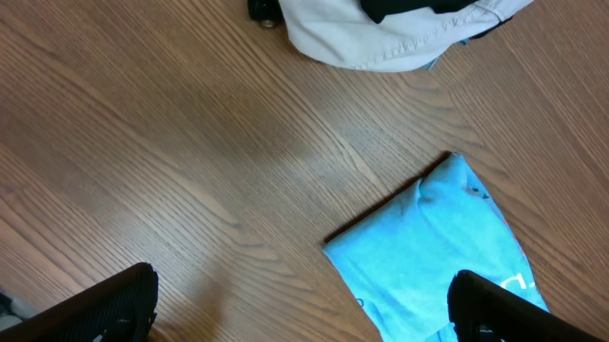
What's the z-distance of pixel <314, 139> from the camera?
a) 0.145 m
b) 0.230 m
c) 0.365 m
c
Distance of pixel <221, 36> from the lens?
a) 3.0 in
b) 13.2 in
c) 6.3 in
b
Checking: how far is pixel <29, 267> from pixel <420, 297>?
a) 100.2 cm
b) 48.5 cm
b
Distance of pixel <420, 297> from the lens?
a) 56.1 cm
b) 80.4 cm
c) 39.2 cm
c
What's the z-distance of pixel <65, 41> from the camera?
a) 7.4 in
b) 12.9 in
b
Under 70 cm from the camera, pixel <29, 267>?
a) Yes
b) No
a
